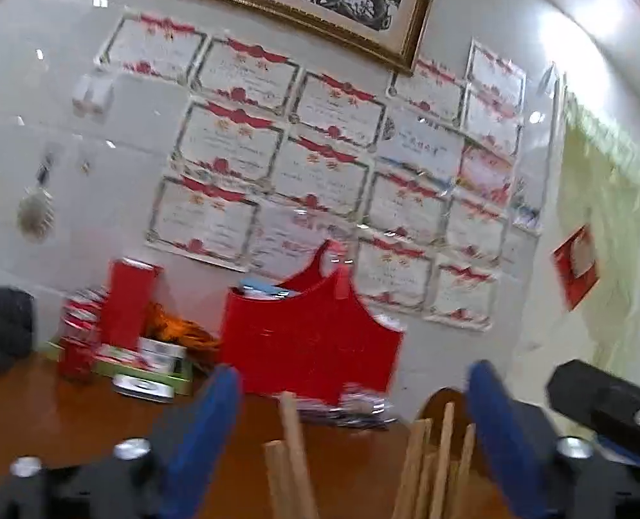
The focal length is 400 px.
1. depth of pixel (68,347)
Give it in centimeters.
55.7
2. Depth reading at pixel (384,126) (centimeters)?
109.4
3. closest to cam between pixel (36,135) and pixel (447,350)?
pixel (36,135)
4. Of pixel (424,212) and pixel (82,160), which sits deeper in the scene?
pixel (424,212)
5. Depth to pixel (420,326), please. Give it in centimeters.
115.5
